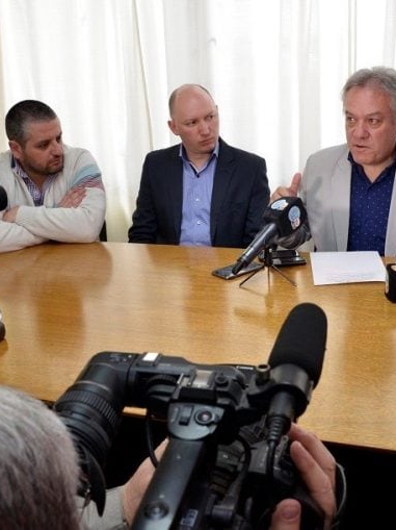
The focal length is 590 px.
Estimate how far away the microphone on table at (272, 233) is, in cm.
172.1
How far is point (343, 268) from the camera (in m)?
1.880
